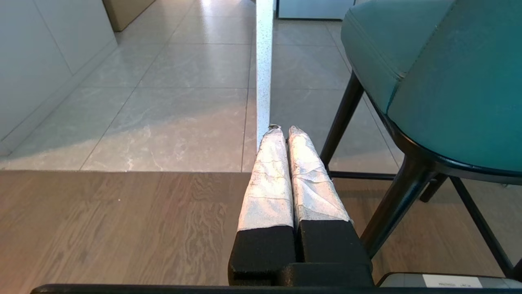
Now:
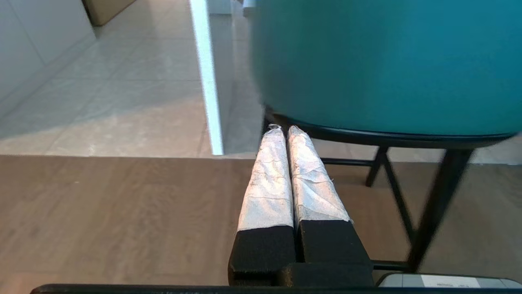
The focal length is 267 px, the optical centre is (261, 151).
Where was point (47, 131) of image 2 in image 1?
[81, 144]
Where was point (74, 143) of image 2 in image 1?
[110, 157]
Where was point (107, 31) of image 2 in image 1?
[127, 37]
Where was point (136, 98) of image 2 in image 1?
[167, 107]
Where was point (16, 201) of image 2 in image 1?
[59, 221]
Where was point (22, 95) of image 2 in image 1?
[51, 106]
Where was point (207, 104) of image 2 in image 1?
[259, 117]
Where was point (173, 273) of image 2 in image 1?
out of view
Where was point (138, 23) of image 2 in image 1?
[157, 27]
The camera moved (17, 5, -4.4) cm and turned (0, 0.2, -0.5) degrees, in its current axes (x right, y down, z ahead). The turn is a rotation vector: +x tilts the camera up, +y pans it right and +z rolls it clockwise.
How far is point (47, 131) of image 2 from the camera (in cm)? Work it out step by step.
Match in image 1: (81, 144)
Lens distortion: small
Corrected for the turn = (81, 144) rotated by (0, -0.2, 0.5) degrees = (80, 142)
Parallax in x = 80 - 47 = 33 px
Pixels from centre = 80 - 261 = -181 px
Depth = (focal length * move right - pixels from centre * move ahead) / parallax = (267 * 17 - (-181) * (-4.4)) / 33 = (4539 - 796.4) / 33 = 3742.6 / 33 = 113.4 cm
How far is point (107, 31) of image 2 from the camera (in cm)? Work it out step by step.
Match in image 1: (127, 37)
Lens distortion: small
Corrected for the turn = (127, 37) rotated by (0, -0.2, 0.5) degrees = (127, 36)
Parallax in x = 127 - 107 = 20 px
Pixels from centre = 127 - 261 = -134 px
Depth = (focal length * move right - pixels from centre * move ahead) / parallax = (267 * 17 - (-134) * (-4.4)) / 20 = (4539 - 589.6) / 20 = 3949.4 / 20 = 197.5 cm
